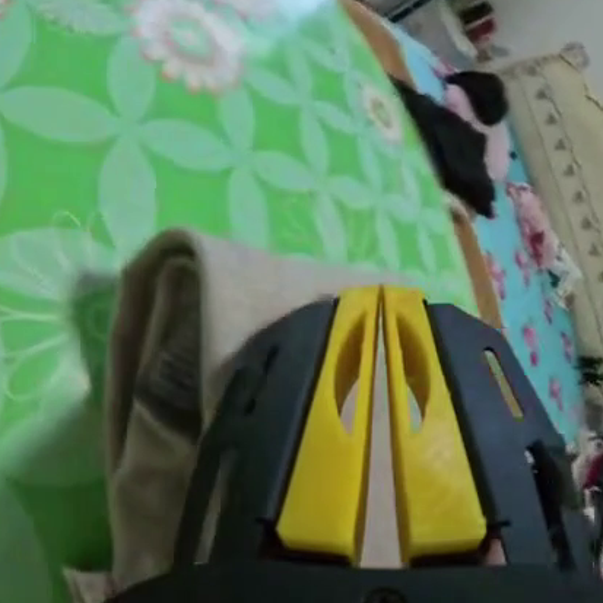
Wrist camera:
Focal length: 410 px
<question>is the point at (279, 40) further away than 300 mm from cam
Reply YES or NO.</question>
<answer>YES.</answer>
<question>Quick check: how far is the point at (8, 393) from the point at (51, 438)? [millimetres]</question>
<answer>36 mm.</answer>
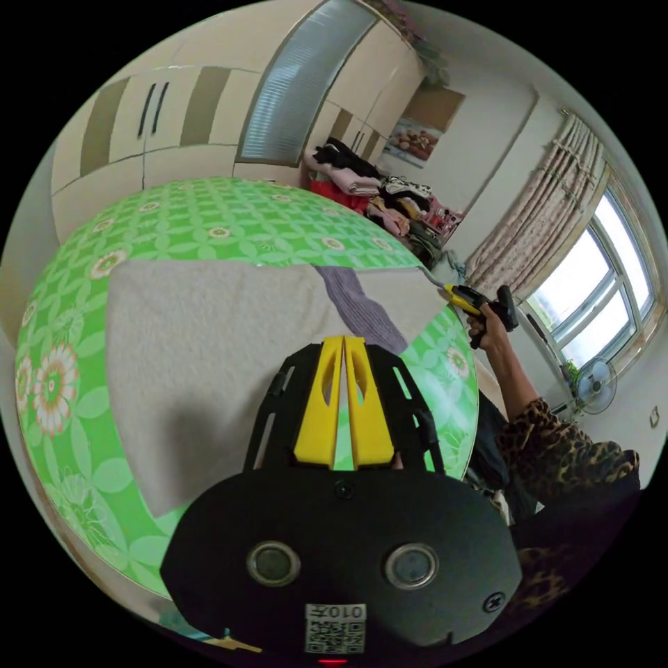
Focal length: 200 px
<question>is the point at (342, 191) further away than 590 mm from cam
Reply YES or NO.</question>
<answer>YES.</answer>
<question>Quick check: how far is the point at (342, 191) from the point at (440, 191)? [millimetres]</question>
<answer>1434 mm.</answer>
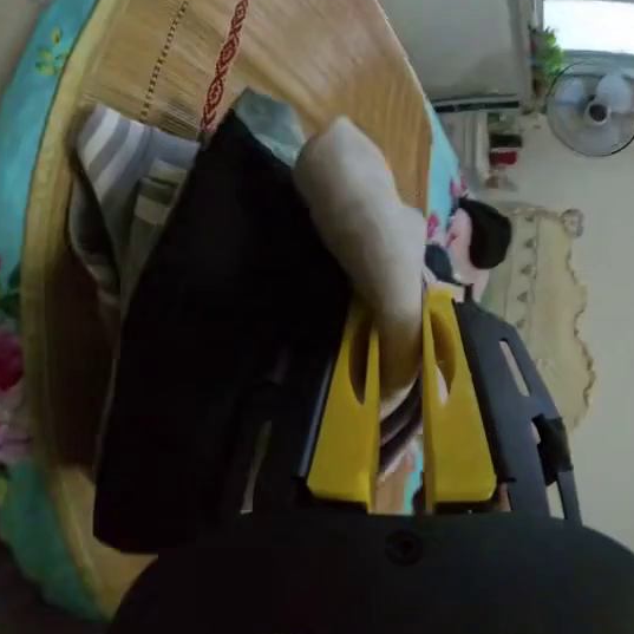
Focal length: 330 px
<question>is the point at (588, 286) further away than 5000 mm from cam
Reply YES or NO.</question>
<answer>NO.</answer>
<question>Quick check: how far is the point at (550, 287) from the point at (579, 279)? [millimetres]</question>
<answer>287 mm.</answer>
